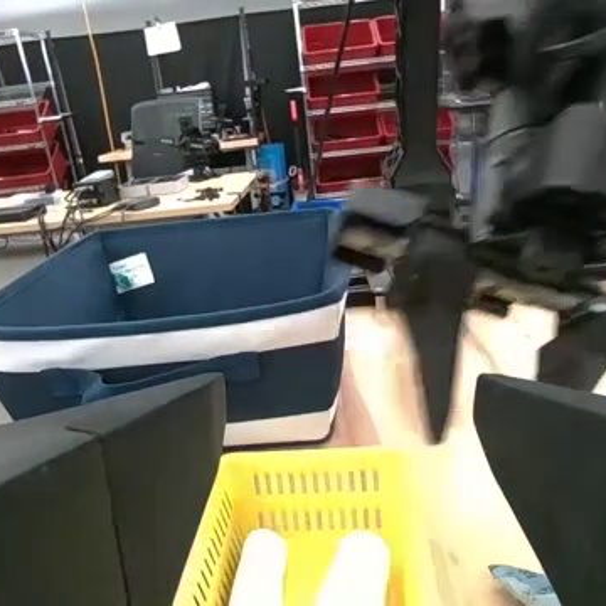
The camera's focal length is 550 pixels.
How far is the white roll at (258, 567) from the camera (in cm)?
29.3
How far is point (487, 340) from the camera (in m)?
0.561
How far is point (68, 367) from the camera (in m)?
0.363
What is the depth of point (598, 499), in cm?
7.5
